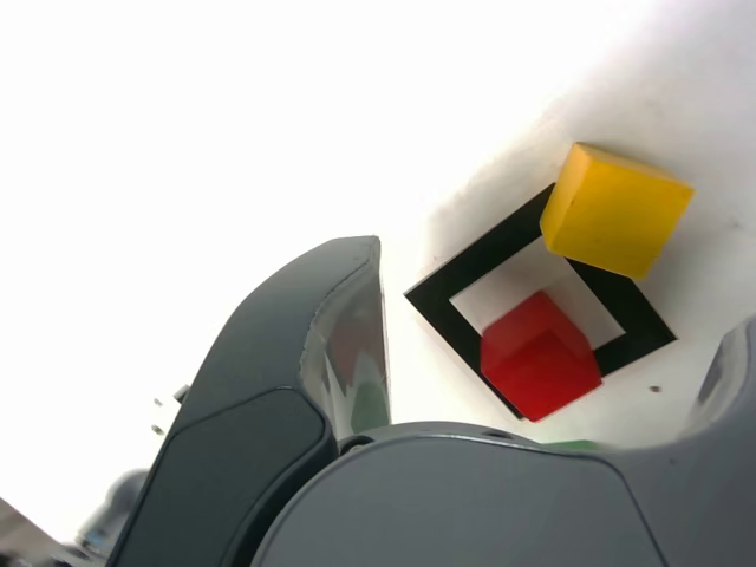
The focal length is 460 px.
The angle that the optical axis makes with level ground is 62°.
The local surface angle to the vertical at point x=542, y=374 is 85°.
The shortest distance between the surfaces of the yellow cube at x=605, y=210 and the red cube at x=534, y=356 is 0.033 m.
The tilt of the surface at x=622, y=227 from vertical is 88°.
